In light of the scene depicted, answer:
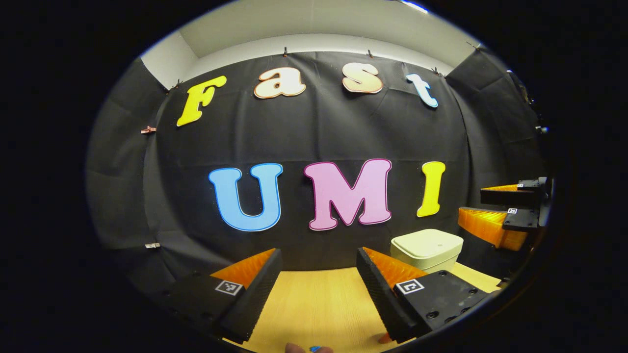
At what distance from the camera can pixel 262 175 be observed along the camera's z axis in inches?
22.31

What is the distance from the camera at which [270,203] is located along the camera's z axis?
574mm

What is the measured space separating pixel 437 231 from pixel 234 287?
2.026 feet

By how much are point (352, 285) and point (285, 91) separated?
997 millimetres

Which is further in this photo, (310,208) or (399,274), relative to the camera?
(310,208)

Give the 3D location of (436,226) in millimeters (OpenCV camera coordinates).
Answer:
(619, 263, 598)

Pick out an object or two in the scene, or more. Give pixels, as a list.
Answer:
- counter (314,304)

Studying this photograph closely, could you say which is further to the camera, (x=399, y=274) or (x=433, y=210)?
(x=433, y=210)

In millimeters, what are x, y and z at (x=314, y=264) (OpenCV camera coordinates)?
(-6, 449, 649)

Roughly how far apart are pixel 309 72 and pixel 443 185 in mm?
881

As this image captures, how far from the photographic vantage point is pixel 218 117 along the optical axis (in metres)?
0.550

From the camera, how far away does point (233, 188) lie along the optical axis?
1.834 feet

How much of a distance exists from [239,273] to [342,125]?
1.990 feet

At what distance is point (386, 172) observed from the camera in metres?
0.587

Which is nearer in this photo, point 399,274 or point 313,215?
point 399,274

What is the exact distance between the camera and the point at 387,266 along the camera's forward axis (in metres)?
0.093

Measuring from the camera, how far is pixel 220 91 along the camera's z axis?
54.8 cm

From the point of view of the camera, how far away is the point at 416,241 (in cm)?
38.5
